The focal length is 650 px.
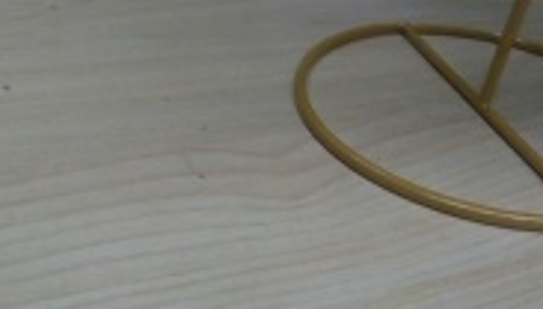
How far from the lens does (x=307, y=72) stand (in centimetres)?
30.6

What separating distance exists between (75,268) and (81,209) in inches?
1.11

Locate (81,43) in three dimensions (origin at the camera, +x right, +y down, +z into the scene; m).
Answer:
(-0.093, -0.054, 0.313)

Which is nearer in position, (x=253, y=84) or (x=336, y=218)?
(x=336, y=218)

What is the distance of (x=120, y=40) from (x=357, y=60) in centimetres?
11.7

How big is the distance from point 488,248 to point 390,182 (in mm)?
41

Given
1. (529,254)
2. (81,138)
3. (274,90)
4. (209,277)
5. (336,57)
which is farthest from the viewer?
(336,57)

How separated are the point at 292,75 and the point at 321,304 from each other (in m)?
0.14

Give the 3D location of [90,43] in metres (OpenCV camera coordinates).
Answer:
(-0.089, -0.054, 0.314)

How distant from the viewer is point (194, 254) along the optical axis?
0.20 metres

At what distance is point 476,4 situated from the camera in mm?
403

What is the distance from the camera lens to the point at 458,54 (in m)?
0.34

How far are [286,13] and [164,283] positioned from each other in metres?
0.21

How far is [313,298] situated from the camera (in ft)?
0.63

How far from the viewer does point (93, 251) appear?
197 mm

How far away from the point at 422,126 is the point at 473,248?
7.4 centimetres

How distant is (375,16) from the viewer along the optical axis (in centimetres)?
37.4

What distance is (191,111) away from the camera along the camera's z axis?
0.27m

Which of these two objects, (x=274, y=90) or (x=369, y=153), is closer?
(x=369, y=153)

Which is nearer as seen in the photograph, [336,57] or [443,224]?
[443,224]

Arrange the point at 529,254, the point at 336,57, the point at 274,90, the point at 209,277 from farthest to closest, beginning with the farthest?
the point at 336,57 → the point at 274,90 → the point at 529,254 → the point at 209,277

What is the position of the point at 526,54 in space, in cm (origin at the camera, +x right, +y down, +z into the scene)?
(12.8, -4.9, 35.1)

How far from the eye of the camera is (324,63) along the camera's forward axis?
12.65 inches
